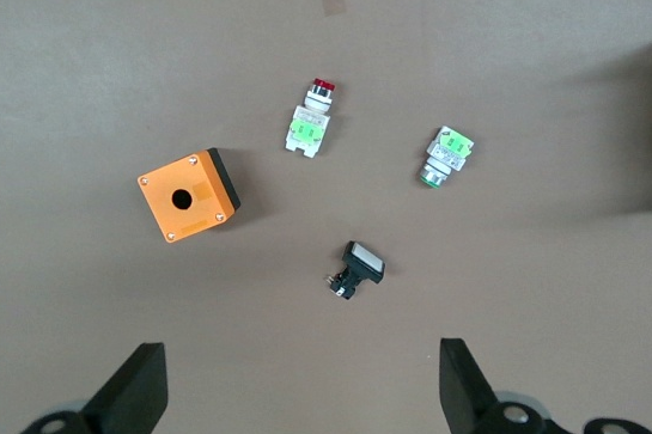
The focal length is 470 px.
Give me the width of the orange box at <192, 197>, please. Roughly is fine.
I'd say 9 centimeters.

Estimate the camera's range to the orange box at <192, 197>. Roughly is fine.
Estimated at 49 centimeters.

